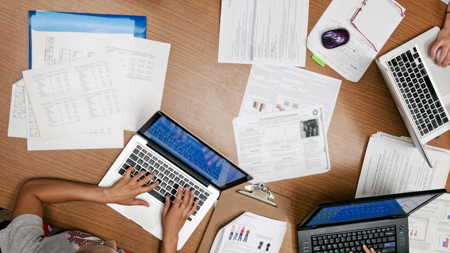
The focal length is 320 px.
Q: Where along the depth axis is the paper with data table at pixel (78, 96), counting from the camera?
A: 94.2 centimetres
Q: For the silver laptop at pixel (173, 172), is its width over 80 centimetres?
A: no
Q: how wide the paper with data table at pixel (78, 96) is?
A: 28.5 centimetres
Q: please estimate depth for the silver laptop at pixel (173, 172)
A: 94.8 centimetres
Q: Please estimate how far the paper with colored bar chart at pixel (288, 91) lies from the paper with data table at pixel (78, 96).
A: 62.5 centimetres
